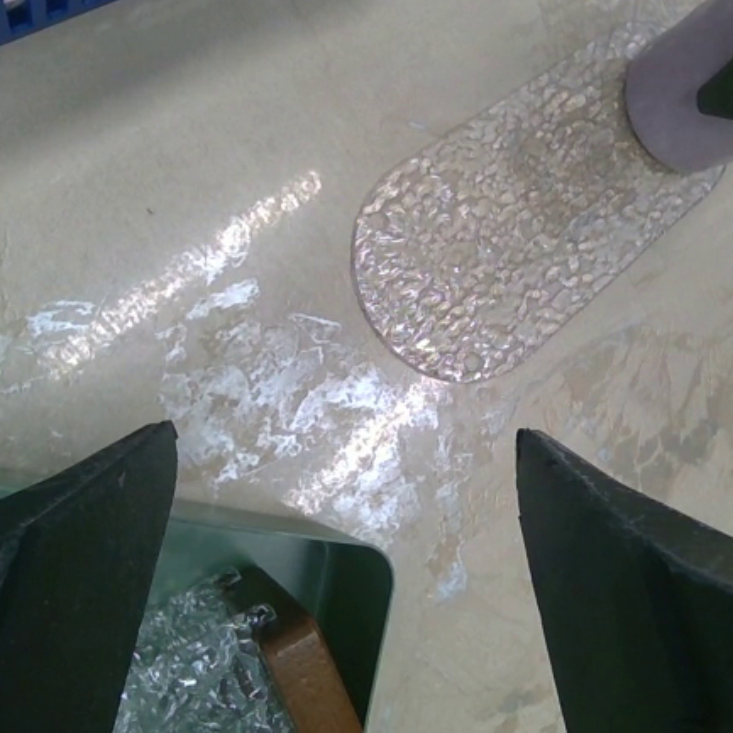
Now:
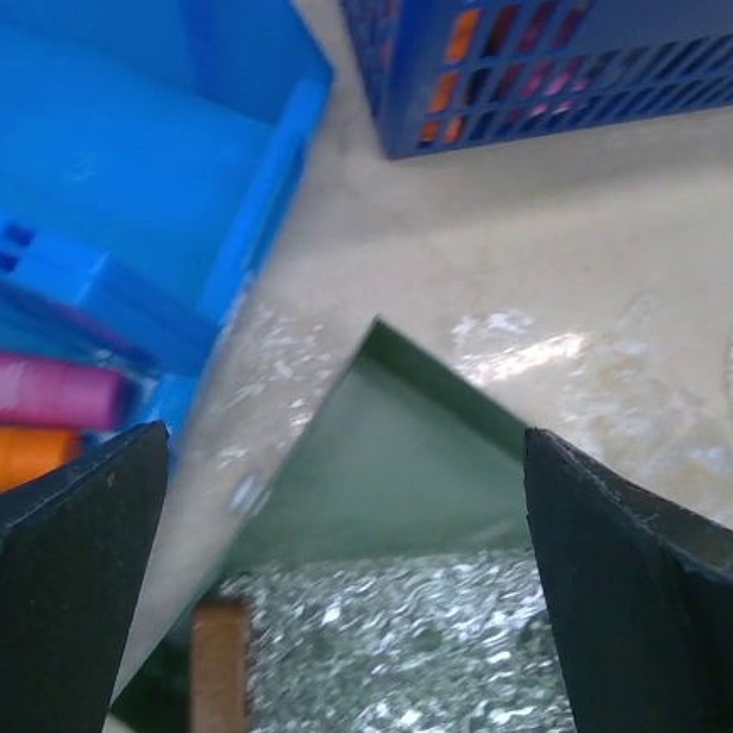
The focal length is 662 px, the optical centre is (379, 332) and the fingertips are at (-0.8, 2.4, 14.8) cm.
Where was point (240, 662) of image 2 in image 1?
out of view
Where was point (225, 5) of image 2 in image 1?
out of view
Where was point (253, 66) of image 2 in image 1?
out of view
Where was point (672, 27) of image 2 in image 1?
out of view
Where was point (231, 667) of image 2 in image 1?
out of view
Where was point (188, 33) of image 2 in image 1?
out of view
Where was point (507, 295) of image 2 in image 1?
[45, 283]
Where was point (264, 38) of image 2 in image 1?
out of view
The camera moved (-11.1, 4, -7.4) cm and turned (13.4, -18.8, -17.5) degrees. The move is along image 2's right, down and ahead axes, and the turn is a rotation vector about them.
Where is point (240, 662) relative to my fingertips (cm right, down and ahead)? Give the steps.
Same point in image 1: out of view, so can't triangulate
Depth by eye ≈ 22.8 cm
Right of the camera ≈ -4.9 cm
Down from the camera ≈ 11.5 cm
From the fingertips = (right, down, depth) - fingertips = (-4.9, 11.5, 22.8) - (-0.8, 2.4, 14.8) = (-4.1, 9.1, 8.0) cm
Would closing now pinch that exact spot? no
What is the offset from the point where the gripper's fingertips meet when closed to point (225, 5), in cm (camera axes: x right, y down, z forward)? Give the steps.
Same point in image 1: out of view, so can't triangulate
Depth by eye ≈ 28.6 cm
Right of the camera = (x - centre x) × depth / focal length = (225 - 379) × 28.6 / 662 = -6.7 cm
Down from the camera = (y - centre y) × depth / focal length = (5 - 332) × 28.6 / 662 = -14.1 cm
From the fingertips = (right, down, depth) - fingertips = (-6.7, -14.1, 28.6) - (-0.8, 2.4, 14.8) = (-5.9, -16.5, 13.8) cm
Would closing now pinch that exact spot? no
